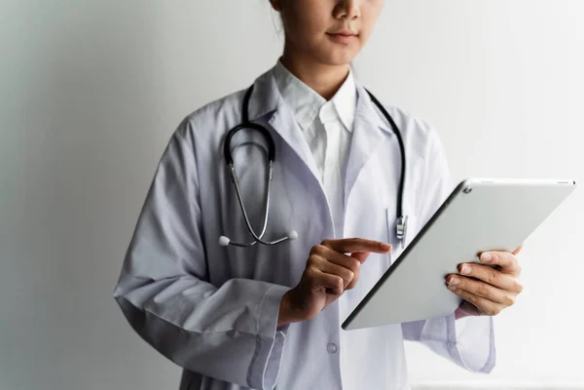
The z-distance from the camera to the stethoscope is 1.25 m.
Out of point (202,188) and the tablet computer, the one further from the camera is point (202,188).
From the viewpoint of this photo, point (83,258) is 1.58 m away.
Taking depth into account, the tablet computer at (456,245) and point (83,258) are 0.73 m apart.
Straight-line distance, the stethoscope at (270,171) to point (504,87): 0.55 m.
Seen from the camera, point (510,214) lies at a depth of 1.08 m.
